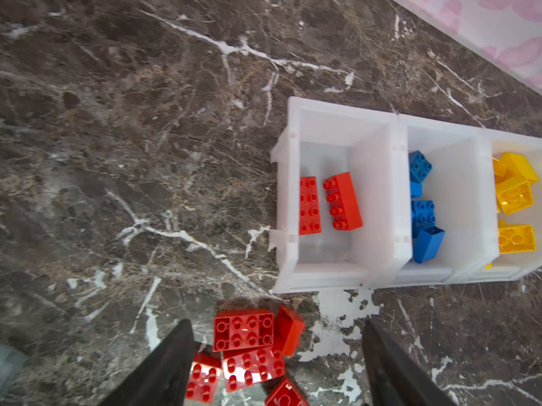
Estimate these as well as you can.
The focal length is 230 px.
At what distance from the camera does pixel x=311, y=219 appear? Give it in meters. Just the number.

0.267

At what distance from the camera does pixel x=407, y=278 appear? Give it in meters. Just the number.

0.267

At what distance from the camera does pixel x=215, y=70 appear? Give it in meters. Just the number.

0.278

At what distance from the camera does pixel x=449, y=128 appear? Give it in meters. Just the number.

0.252

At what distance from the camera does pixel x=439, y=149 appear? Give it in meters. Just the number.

0.300

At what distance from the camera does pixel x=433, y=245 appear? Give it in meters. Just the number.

0.279

